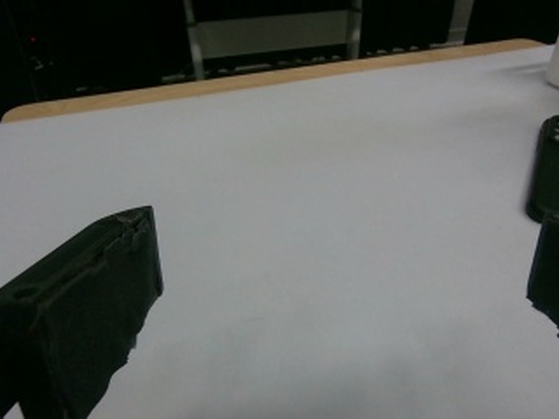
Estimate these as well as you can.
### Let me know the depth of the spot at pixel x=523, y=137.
Approximately 328mm.

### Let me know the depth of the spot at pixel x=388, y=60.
Approximately 558mm.

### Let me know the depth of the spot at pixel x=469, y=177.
Approximately 281mm.

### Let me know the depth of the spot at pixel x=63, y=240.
Approximately 244mm.

